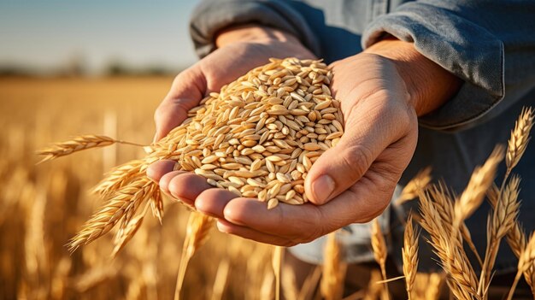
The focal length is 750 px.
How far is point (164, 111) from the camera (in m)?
0.500
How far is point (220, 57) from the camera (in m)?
0.533
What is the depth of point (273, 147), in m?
0.465
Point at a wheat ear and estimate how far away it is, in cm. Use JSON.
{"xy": [79, 145], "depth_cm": 45.7}
